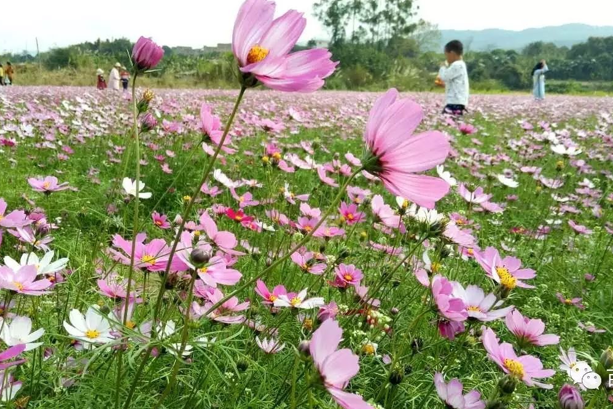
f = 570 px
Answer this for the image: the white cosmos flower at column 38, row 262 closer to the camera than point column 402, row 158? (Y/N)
N

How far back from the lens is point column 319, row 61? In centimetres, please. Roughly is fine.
~54 centimetres

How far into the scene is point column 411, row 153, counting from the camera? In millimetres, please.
~538 millimetres

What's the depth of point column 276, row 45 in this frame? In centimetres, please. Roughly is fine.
~54 centimetres

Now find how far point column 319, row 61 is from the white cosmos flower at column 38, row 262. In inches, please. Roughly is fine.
~15 inches

